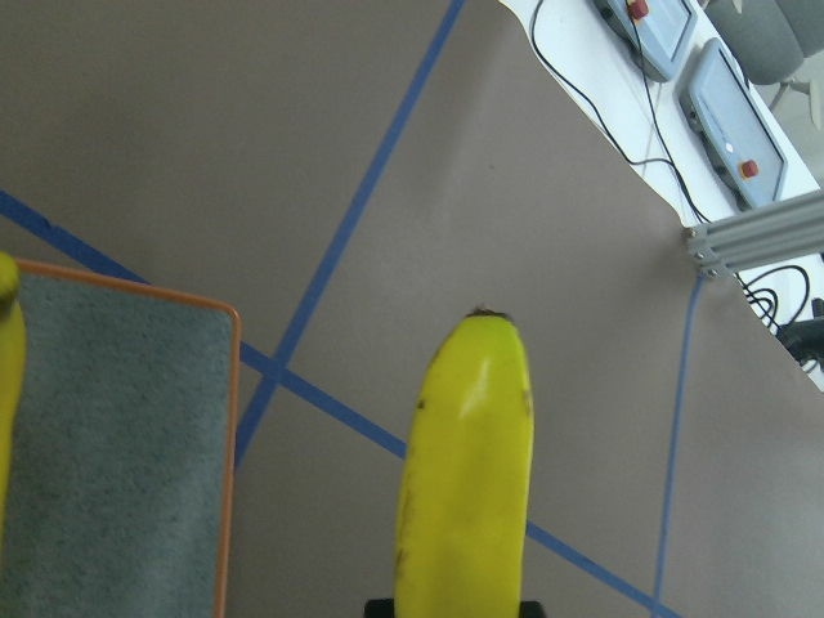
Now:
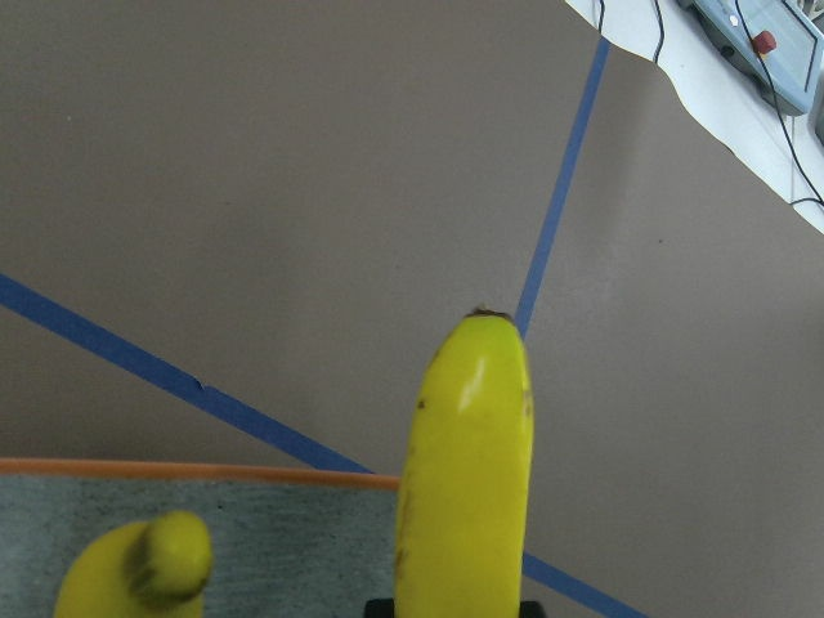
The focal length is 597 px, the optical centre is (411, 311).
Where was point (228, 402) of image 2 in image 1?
[73, 241]
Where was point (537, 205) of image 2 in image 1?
[381, 118]
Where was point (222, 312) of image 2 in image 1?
[72, 167]
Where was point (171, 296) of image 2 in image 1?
[26, 147]
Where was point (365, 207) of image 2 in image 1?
[215, 97]
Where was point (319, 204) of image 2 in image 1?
[172, 87]
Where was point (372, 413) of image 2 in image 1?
[205, 269]
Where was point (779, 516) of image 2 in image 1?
[559, 397]
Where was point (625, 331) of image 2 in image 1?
[446, 235]
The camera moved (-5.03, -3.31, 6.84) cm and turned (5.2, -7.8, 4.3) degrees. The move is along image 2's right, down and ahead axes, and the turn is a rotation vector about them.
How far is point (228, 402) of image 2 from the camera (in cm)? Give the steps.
Same point in image 1: (73, 241)
Lens distortion: small
Without the rotation = (73, 241) rotated by (-5.2, 7.8, -4.3) degrees = (172, 319)
Parallax in y = 319 - 402 = -83 px
Pixels from centre = 319 - 311 = 8 px
Depth = (focal length × move down - pixels from centre × move ahead) / parallax = (597 × (-3.31) - 8 × 6.84) / (-83) = (-1976.07 - 54.72) / (-83) = -2030.79 / (-83) = 24.5 cm
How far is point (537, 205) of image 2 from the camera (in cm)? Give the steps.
Same point in image 1: (381, 118)
Lens distortion: small
Without the rotation = (381, 118) rotated by (-5.2, 7.8, -4.3) degrees = (450, 176)
Parallax in x = 450 - 537 = -87 px
Pixels from centre = 450 - 411 = 39 px
Depth = (focal length × move right - pixels from centre × move ahead) / parallax = (597 × (-5.03) - 39 × 6.84) / (-87) = (-3002.91 - 266.76) / (-87) = -3269.67 / (-87) = 37.6 cm
